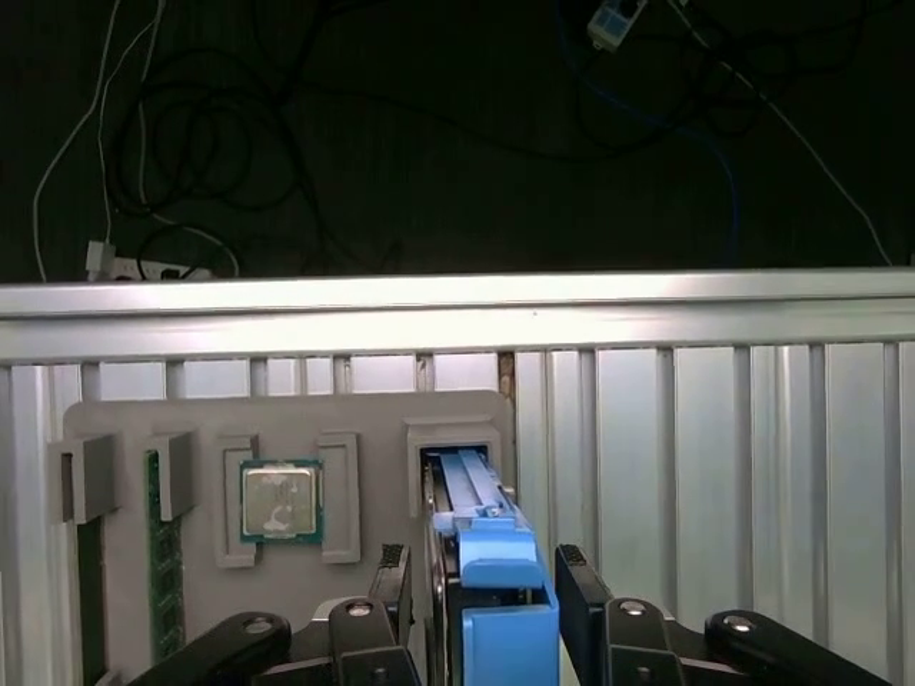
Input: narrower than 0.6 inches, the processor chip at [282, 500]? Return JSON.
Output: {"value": false}
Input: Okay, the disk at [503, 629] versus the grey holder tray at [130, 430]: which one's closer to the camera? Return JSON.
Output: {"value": "disk"}
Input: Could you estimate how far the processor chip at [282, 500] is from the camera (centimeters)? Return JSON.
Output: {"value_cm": 25.2}
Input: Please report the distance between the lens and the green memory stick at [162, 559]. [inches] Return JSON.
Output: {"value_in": 9.6}
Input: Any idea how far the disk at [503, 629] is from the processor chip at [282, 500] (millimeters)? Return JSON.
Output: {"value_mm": 161}
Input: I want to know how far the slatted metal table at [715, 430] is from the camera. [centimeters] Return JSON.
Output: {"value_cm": 28.3}
